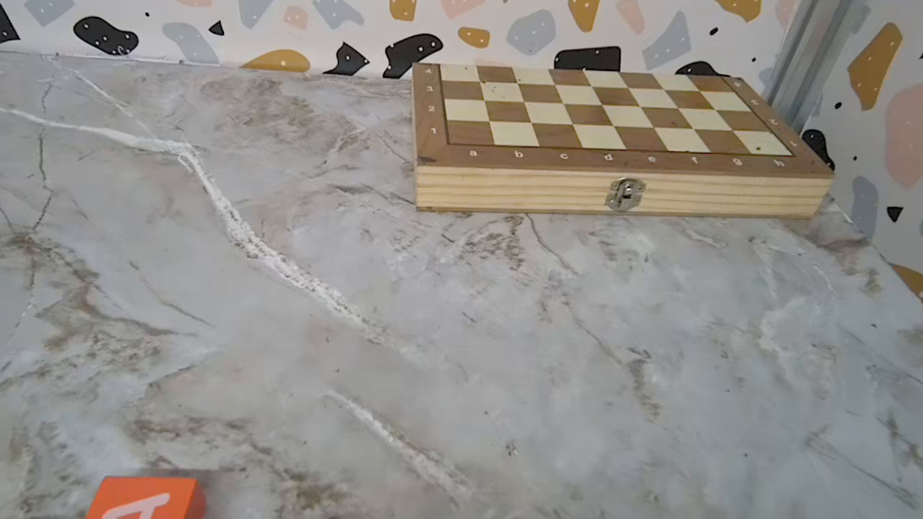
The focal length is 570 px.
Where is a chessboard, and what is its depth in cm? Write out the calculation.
Location: (586, 141)
Edge pixels: (416, 136), (806, 144)
Span in pixels = √((806 - 416)² + (144 - 136)²) = 390 px
True span ≈ 23.5 cm
Distance = focal length · true span / span in pixels = 570 · 23.5 / 390 = 34.3 cm
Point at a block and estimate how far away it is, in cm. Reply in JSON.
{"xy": [146, 511], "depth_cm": 17.5}
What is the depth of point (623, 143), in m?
0.33
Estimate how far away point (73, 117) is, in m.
0.37
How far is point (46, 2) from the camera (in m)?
0.45
